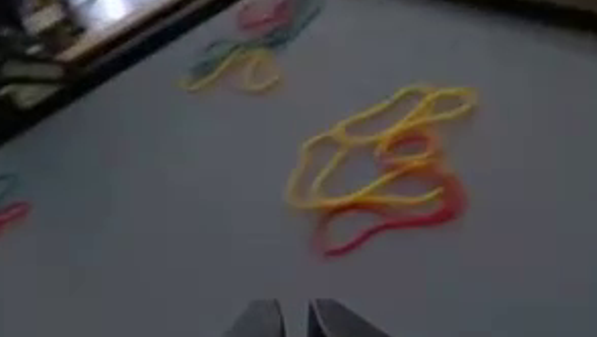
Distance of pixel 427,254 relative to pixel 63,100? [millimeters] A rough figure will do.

458 mm.

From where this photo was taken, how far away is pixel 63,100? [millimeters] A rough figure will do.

656 mm.

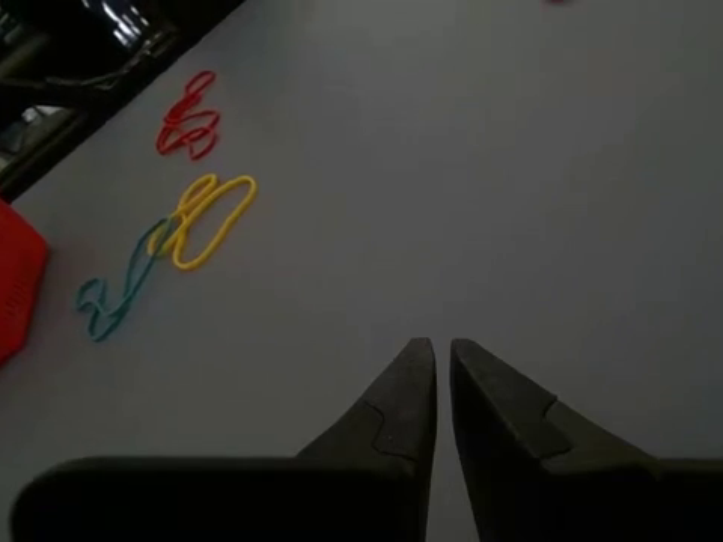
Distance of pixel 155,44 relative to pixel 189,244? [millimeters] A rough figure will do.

381 mm.

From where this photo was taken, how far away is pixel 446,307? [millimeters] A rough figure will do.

175 mm.

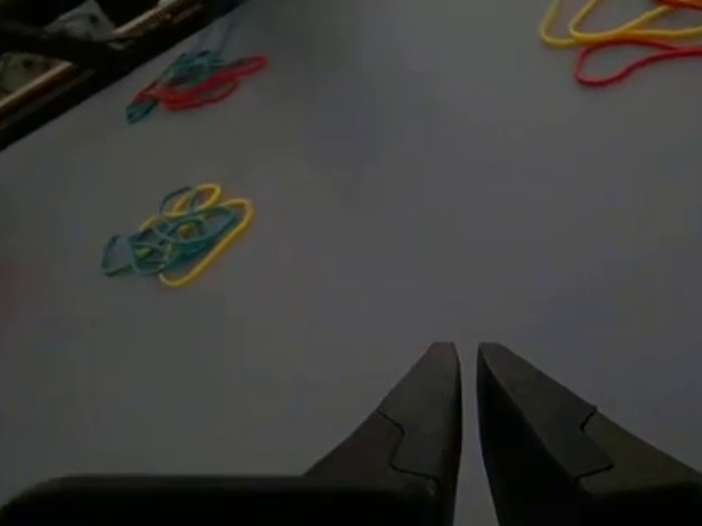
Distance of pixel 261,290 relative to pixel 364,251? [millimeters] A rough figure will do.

57 mm.

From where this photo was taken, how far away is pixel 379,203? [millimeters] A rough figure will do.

282 mm.

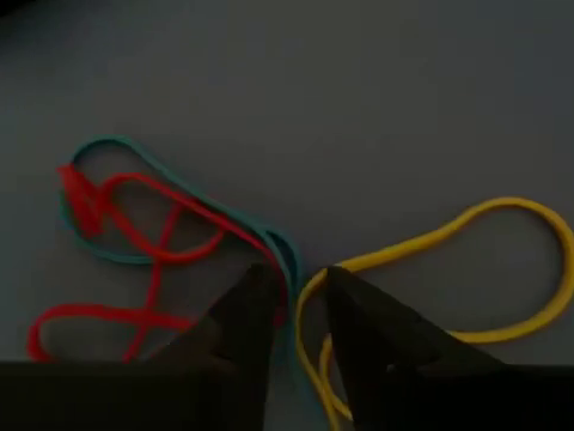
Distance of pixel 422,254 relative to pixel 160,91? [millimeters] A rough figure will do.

90 mm.

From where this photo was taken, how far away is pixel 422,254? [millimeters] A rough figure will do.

111 mm.

